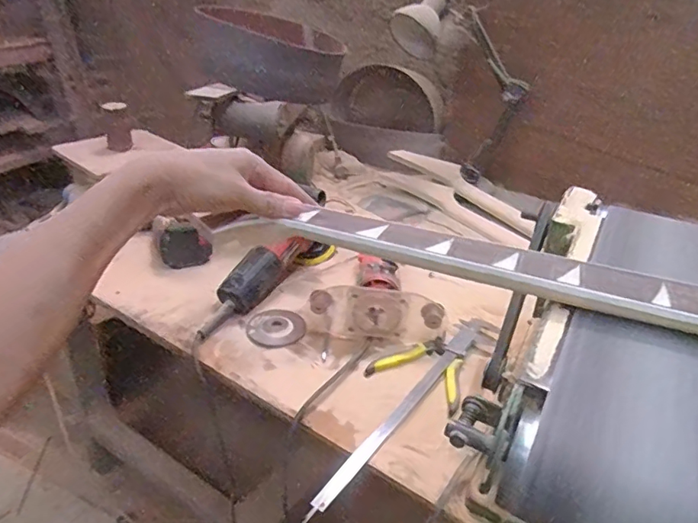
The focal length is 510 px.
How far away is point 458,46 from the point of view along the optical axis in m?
1.147

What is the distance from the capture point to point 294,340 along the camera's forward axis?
0.759m

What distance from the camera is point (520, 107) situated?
3.635 ft

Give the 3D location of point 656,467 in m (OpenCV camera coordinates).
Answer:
(0.165, 0.110, 0.271)

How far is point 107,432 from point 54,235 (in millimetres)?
1245

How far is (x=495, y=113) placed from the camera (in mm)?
1150

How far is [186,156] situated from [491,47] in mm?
877

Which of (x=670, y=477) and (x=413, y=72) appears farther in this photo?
(x=413, y=72)

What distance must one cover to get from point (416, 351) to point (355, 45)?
41.98 inches

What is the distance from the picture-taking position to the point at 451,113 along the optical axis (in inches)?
50.82

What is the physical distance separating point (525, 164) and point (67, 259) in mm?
1028

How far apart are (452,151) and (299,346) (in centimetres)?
78.5

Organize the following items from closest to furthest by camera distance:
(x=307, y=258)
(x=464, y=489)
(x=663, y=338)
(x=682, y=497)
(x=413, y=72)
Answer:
(x=682, y=497)
(x=663, y=338)
(x=464, y=489)
(x=307, y=258)
(x=413, y=72)

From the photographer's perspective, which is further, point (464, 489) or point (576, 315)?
point (464, 489)

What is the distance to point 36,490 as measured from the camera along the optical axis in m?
1.312

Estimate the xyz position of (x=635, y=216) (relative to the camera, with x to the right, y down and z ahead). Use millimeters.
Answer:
(311, -48, 550)

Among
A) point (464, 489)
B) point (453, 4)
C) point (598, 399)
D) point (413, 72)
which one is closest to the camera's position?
point (598, 399)

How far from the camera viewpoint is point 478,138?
122.3 cm

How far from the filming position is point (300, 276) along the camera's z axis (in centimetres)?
89.8

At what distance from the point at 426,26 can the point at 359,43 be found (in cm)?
40.4

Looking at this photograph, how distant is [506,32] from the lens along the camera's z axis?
105.0 cm

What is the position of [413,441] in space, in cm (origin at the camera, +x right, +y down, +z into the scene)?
(7.7, 21.4, 60.4)

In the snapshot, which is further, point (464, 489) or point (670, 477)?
point (464, 489)
